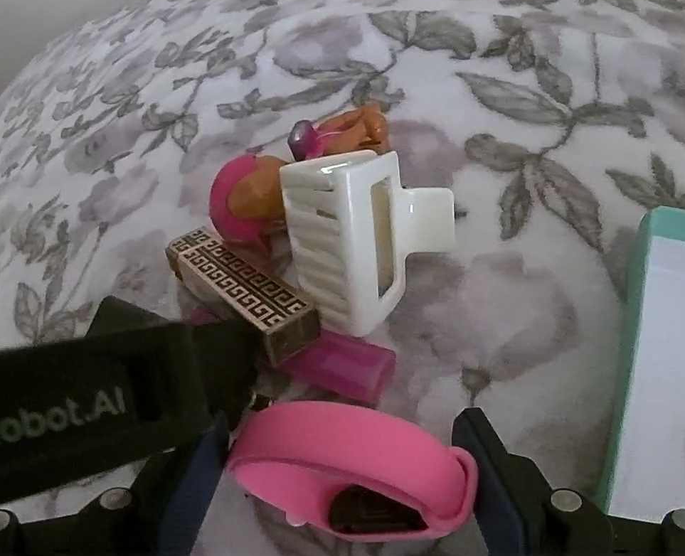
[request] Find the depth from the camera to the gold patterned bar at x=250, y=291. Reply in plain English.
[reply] I'd estimate 143 mm.
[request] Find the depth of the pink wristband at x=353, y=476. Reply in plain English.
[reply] I'd estimate 83 mm.
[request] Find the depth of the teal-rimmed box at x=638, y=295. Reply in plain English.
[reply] I'd estimate 102 mm.
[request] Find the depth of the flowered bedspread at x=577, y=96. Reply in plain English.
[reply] I'd estimate 172 mm.
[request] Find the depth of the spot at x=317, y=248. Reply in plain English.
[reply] I'd estimate 130 mm.
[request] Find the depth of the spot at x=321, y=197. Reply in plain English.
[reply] I'd estimate 120 mm.
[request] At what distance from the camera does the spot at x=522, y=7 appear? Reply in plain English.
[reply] It's about 216 mm away.
